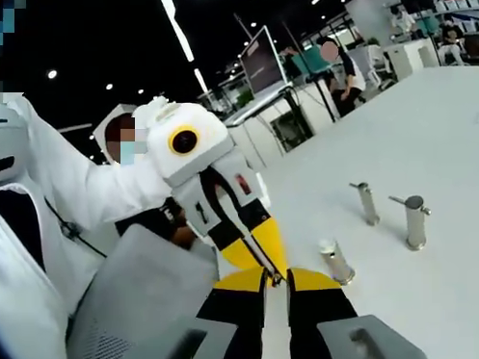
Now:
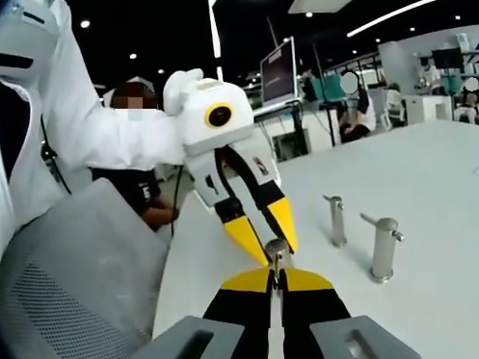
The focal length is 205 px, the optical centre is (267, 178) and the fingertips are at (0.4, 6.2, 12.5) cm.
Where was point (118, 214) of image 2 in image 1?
[154, 250]
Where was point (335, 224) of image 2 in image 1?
[366, 207]
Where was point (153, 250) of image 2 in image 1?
[198, 270]
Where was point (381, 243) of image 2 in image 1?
[412, 220]
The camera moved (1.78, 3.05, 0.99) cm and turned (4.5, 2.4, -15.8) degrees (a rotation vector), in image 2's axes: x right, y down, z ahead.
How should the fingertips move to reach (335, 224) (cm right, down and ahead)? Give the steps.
In image 1: (366, 207)
Lens distortion: too large to triangulate
Estimated depth: about 21.7 cm
Right of the camera: about 7.7 cm
Down from the camera: about 5.2 cm
From the fingertips = (right, down, depth) - fingertips = (7.7, 5.2, 21.7) - (0.4, 6.2, 12.5) = (7.3, -1.0, 9.2) cm
Is that point where the fingertips would close? no
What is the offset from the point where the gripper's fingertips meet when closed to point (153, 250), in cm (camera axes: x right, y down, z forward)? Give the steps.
In image 1: (198, 270)
Lens distortion: too large to triangulate
Estimated depth: about 27.9 cm
Right of the camera: about -18.3 cm
Down from the camera: about 11.7 cm
From the fingertips = (right, down, depth) - fingertips = (-18.3, 11.7, 27.9) - (0.4, 6.2, 12.5) = (-18.7, 5.5, 15.4) cm
Is that point where the fingertips would close? no
